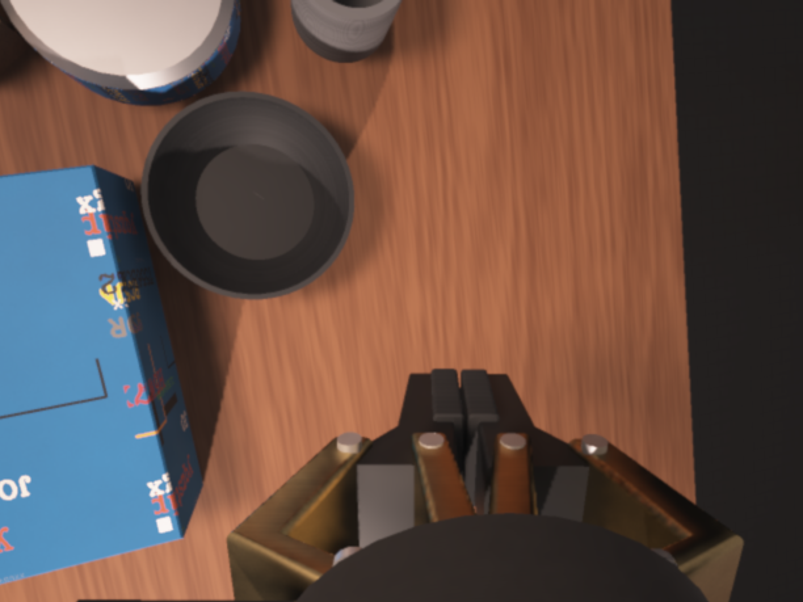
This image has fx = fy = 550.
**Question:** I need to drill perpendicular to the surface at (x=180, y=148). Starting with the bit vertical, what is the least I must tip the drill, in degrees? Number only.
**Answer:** 61

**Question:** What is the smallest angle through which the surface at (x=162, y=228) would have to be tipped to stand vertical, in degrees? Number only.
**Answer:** 19

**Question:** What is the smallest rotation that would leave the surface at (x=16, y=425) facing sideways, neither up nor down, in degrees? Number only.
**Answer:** 90

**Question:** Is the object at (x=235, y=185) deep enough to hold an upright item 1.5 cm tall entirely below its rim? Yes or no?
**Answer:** Yes.

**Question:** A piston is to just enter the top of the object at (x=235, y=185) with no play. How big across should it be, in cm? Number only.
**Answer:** 8.0

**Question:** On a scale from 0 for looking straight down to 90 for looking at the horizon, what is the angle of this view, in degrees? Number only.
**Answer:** 12

